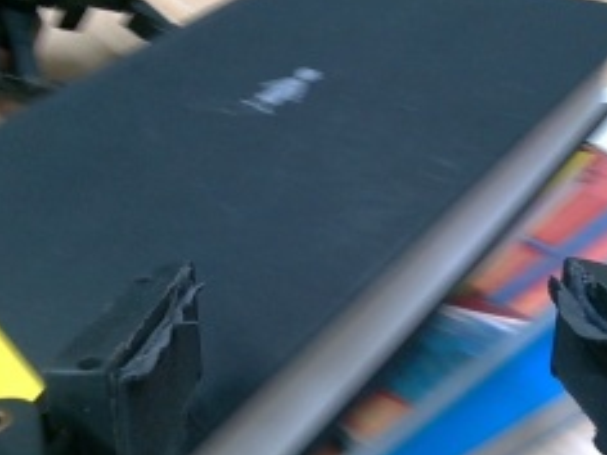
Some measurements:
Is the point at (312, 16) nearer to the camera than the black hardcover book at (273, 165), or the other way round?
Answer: The black hardcover book at (273, 165).
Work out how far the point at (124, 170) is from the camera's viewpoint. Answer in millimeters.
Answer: Roughly 177 millimeters.
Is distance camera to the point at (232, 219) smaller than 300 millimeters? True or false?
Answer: True.
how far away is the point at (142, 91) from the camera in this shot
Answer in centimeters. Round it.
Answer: Roughly 21 centimeters.
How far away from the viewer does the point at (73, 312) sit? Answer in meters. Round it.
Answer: Roughly 0.13 meters.
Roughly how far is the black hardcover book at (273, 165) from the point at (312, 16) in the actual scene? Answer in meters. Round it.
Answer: Roughly 0.09 meters.
